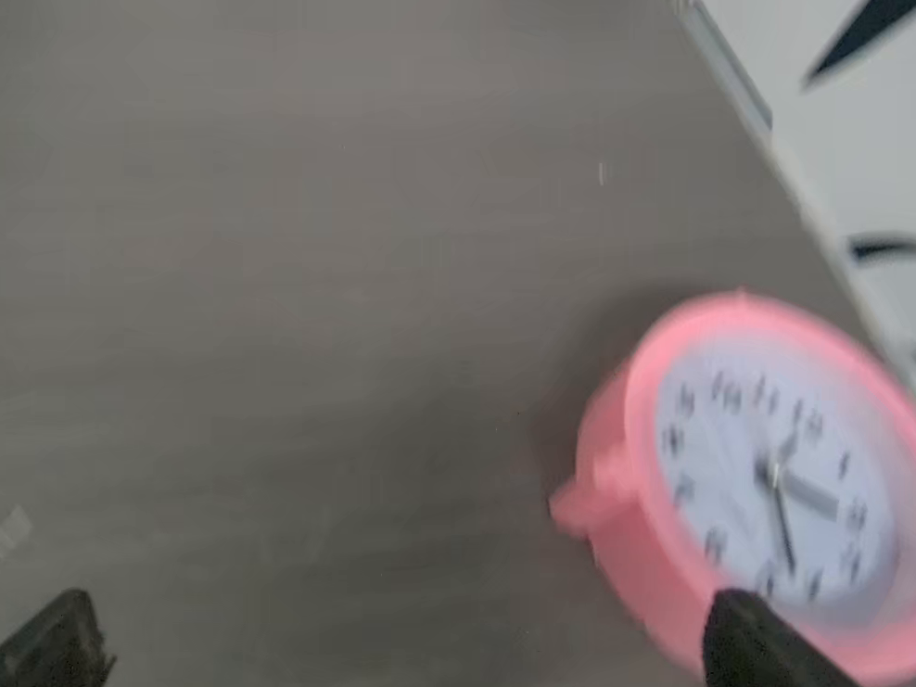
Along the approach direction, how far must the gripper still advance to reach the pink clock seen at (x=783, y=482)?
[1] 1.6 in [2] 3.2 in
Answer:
2
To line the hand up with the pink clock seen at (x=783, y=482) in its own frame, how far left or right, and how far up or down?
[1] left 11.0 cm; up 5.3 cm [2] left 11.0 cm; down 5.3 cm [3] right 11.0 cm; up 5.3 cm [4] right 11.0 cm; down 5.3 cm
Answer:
4
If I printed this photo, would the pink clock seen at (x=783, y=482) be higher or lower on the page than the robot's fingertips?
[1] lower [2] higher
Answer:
2
